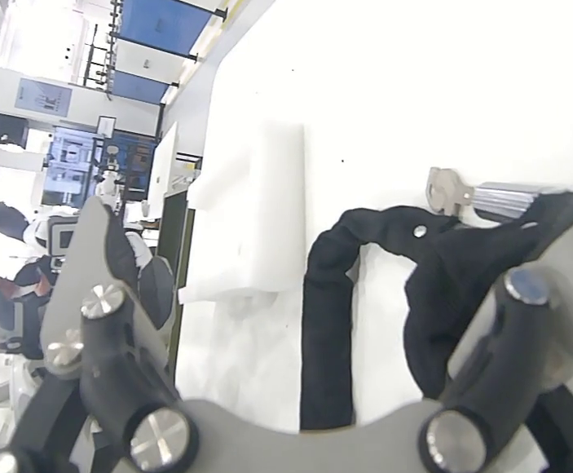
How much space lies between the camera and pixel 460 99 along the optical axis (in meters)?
0.200

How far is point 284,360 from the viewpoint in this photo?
1.185 feet

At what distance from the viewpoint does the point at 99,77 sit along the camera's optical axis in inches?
206.85

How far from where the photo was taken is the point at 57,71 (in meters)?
5.276

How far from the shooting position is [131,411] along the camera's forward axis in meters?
0.069

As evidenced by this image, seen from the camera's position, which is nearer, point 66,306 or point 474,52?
point 66,306

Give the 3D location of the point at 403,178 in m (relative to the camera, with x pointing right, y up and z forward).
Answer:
(0.073, 0.036, 0.238)

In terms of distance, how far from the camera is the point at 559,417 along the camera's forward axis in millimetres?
82

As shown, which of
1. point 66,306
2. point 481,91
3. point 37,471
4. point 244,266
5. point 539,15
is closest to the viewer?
point 37,471

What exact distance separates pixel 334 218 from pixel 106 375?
244 millimetres

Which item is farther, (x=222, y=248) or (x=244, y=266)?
(x=222, y=248)

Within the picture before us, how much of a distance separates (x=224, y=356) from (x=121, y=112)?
5564 mm

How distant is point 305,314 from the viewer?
0.287 m

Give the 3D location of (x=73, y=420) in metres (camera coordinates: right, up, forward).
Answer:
(-0.044, -0.038, 0.088)

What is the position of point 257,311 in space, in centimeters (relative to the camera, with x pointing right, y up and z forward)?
(-2.9, -7.8, 42.7)

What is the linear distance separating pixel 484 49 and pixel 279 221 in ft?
0.681

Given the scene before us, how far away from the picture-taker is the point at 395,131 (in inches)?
9.71

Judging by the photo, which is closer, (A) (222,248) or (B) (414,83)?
(B) (414,83)

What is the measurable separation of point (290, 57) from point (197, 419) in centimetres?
41.2

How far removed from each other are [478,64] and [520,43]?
0.081 ft

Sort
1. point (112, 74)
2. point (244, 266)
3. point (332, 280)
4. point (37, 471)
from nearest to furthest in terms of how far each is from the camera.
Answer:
point (37, 471), point (332, 280), point (244, 266), point (112, 74)

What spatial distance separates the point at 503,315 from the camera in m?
0.079

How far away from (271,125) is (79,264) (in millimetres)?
276
